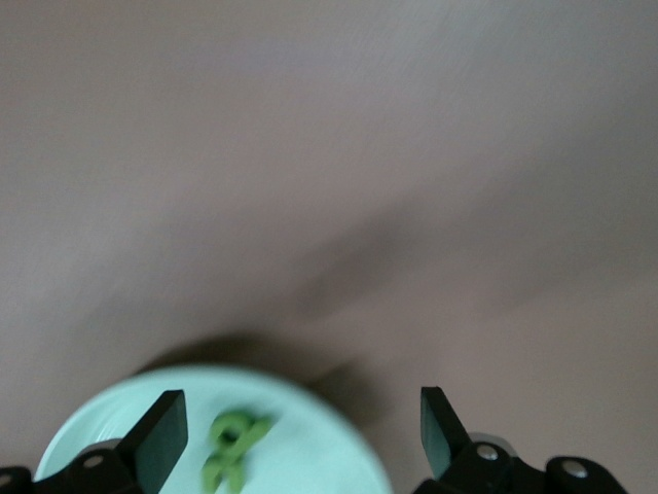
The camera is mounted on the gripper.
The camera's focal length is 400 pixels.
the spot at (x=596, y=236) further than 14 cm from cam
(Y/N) Y.
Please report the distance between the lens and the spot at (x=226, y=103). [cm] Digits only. 19.2
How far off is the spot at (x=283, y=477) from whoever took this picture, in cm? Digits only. 23.3
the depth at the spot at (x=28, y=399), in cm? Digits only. 23.2
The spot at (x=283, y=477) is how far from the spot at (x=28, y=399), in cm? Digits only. 15.7
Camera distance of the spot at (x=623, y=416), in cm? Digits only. 23.1
